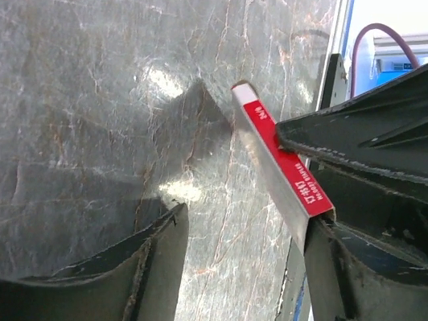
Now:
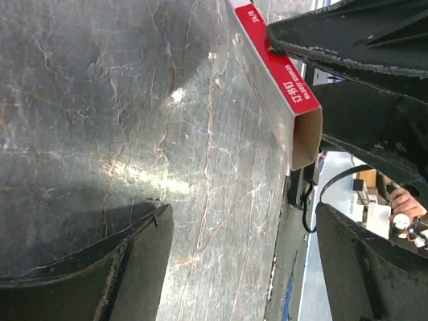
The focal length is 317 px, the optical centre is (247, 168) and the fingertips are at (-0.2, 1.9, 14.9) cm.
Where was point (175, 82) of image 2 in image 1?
[203, 104]
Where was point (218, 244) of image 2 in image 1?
[234, 256]
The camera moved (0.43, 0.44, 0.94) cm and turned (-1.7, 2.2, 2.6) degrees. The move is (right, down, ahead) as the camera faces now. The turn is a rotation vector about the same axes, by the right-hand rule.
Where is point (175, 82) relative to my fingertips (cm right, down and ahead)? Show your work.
Match in image 1: (203, 104)
Lens distortion: small
Without the rotation = (203, 104) rotated by (1.7, -2.2, -2.6) degrees = (187, 96)
Disparity in y = 96 − 82 = 14 px
Pixels from centre = 96 − 168 = -72 px
Depth = (focal length × move down − pixels from centre × move ahead) / disparity = (317 × 0.44 − (-72) × 0.94) / 14 = (139.48 − (-67.68)) / 14 = 207.16 / 14 = 14.8 cm
Right of the camera = (x − centre x) × depth / focal length = (175 − 247) × 14.8 / 317 = -3.4 cm
Down from the camera = (y − centre y) × depth / focal length = (82 − 168) × 14.8 / 317 = -4.0 cm
From the fingertips = (right, down, depth) − fingertips = (-3.4, -4.0, 14.8) − (-0.2, 1.9, 14.9) = (-3.2, -5.9, -0.1) cm
Between the fingers? no
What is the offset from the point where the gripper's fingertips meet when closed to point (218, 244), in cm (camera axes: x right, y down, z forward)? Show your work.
Match in image 1: (234, 256)
Lens distortion: small
Without the rotation = (234, 256) rotated by (1.7, -2.2, -2.6) degrees = (226, 247)
Disparity in x = 226 − 218 = 8 px, too small to triangulate
Depth ≈ 20.3 cm
Right of the camera = (x − centre x) × depth / focal length = (218 − 247) × 20.3 / 317 = -1.9 cm
Down from the camera = (y − centre y) × depth / focal length = (244 − 168) × 20.3 / 317 = 4.9 cm
From the fingertips = (right, down, depth) − fingertips = (-1.9, 4.9, 20.3) − (-0.2, 1.9, 14.9) = (-1.7, 3.0, 5.4) cm
Between the fingers? no
